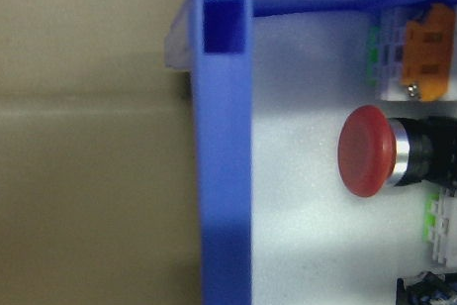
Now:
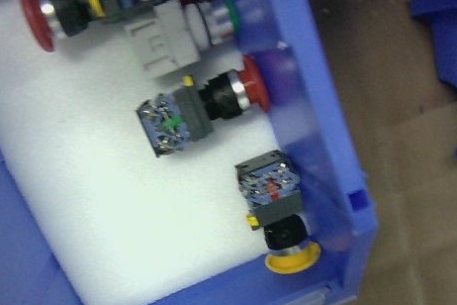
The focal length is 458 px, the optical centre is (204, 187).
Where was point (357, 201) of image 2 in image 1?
out of view
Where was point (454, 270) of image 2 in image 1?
out of view
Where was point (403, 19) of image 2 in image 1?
out of view
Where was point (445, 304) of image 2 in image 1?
out of view
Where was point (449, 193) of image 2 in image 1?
out of view
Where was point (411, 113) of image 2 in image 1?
out of view
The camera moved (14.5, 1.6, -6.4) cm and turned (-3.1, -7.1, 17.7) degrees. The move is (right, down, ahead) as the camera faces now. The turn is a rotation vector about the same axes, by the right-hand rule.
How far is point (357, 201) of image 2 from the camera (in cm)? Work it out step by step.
Match in image 1: out of view, so can't triangulate
Estimated depth ≈ 21.7 cm
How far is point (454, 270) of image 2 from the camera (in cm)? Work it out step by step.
Match in image 1: out of view, so can't triangulate
Estimated depth ≈ 38.1 cm
